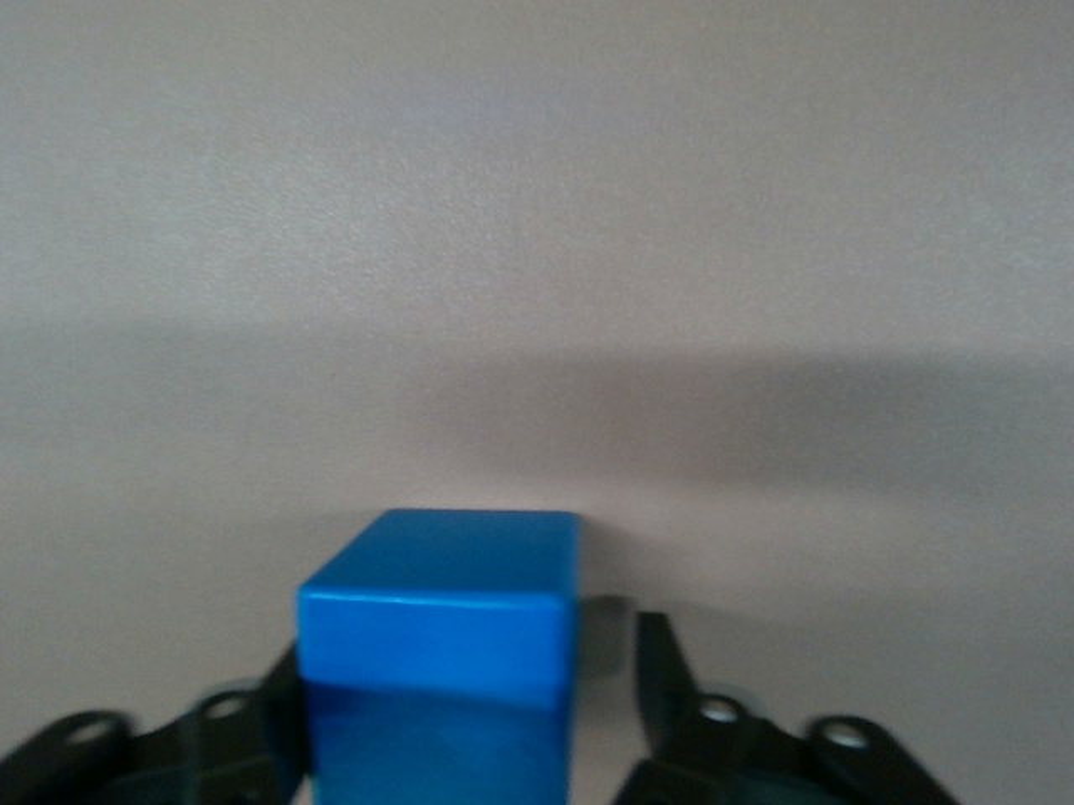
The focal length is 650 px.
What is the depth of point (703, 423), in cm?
15.1
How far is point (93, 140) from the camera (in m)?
0.156
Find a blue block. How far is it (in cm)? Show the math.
Location: (438, 624)
Endpoints: (299, 657), (573, 657)
Size in the image = 573 - 299 = 274 px
Actual size: about 5.0 cm
Distance = focal length * actual size / size in the image = 650 * 5.0 / 274 = 11.9 cm
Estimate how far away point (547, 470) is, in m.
0.156
